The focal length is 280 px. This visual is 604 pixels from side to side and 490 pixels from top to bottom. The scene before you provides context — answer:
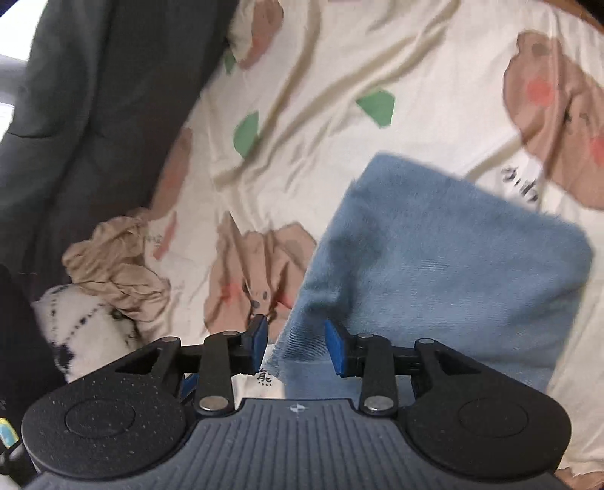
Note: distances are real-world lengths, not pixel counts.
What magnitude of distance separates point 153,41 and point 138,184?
28.8cm

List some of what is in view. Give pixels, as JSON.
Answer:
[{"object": "jeans", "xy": [446, 264]}]

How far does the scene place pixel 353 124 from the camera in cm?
29.7

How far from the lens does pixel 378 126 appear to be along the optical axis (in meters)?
0.281

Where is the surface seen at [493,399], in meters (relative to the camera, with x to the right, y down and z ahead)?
(0.047, 0.035, 0.050)

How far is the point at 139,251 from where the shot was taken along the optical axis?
1.656ft

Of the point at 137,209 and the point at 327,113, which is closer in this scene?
the point at 327,113

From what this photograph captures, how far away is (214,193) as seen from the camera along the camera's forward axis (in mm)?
400

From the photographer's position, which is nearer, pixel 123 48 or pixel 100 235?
pixel 123 48

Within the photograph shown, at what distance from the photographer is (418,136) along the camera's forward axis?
25.7 centimetres

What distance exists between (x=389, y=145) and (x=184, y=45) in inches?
15.76

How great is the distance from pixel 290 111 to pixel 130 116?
1.007 ft

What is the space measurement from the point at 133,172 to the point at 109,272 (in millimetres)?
204

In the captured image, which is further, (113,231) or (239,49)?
(113,231)

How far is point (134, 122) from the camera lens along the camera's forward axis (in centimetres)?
41.3

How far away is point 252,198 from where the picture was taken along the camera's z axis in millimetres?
364

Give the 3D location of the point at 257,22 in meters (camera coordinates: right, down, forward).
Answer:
(-0.067, -0.387, 0.347)

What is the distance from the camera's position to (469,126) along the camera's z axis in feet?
0.742
